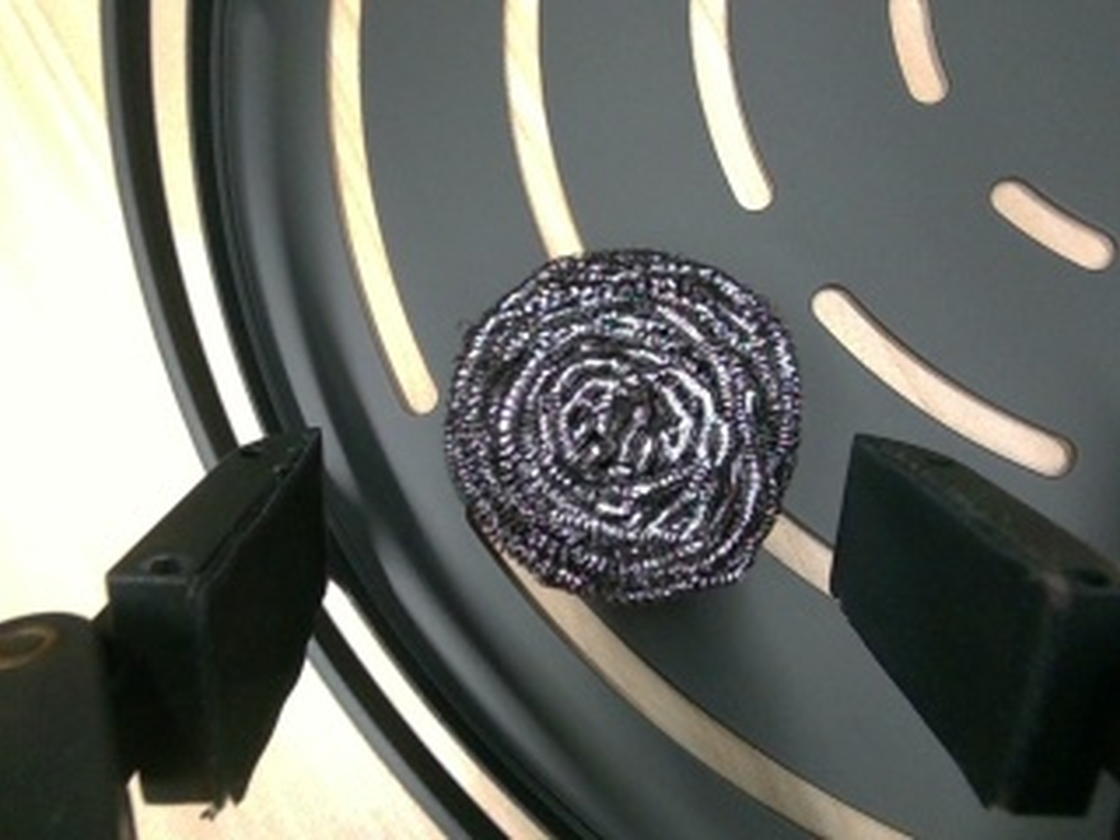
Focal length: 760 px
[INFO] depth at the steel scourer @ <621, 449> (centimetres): 11.6
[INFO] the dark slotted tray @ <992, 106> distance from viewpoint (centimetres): 15.2
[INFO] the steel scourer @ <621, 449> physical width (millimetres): 54
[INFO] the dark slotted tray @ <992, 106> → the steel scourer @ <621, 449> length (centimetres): 11.1
